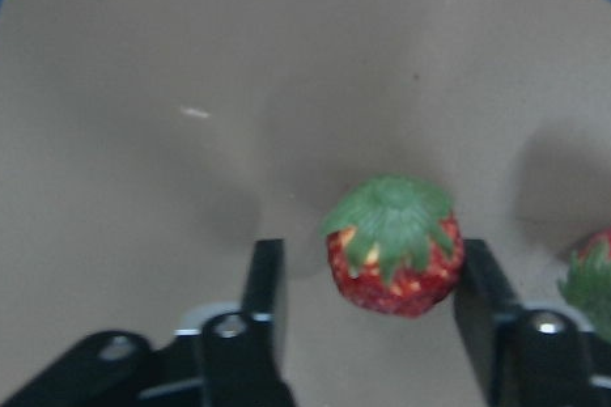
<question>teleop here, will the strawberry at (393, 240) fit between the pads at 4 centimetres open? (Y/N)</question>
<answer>Y</answer>
